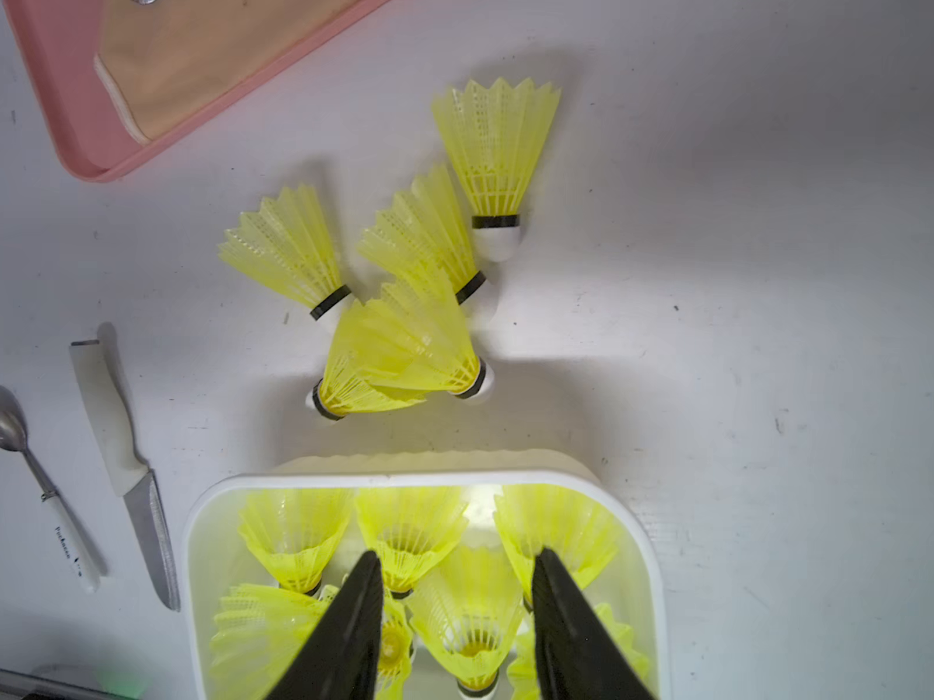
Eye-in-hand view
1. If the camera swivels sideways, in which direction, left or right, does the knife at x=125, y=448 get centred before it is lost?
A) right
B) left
B
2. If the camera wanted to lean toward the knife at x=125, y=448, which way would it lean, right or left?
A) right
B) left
B
